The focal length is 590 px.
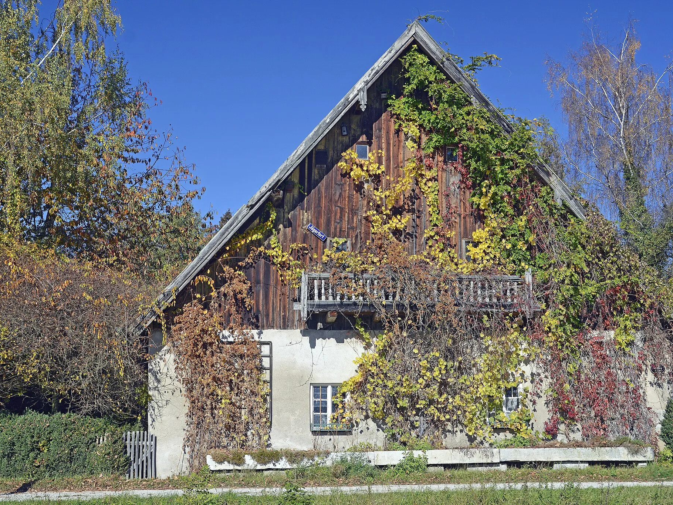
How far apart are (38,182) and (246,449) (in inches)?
519

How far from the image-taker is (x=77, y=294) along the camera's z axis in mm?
14465

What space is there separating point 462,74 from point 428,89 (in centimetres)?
102

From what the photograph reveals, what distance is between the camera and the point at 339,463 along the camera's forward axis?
45.6ft

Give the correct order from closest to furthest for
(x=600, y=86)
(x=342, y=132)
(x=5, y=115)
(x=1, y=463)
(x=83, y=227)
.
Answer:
(x=1, y=463)
(x=342, y=132)
(x=5, y=115)
(x=83, y=227)
(x=600, y=86)

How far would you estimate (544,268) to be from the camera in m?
16.0

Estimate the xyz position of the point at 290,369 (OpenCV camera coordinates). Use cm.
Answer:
(-119, 305, 1551)

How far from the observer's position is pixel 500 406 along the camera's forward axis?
15.6 meters

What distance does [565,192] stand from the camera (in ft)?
52.4

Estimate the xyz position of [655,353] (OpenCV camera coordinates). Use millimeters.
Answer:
(8612, 2712, 15983)

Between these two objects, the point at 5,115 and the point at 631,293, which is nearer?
the point at 631,293

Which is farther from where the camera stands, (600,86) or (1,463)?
(600,86)

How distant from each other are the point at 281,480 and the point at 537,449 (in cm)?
629

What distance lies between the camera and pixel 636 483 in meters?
12.9

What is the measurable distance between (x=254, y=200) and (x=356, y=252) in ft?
10.2

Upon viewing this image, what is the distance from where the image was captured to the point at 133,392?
49.2ft

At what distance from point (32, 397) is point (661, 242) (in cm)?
2454

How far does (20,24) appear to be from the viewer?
22.7 m

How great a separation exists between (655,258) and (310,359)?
17.7 m

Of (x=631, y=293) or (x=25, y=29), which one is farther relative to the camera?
(x=25, y=29)

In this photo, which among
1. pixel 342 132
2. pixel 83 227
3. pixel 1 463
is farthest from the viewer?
pixel 83 227

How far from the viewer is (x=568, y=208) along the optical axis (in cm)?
1611

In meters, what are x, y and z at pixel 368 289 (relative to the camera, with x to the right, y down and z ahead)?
(0.79, 0.92, 14.91)
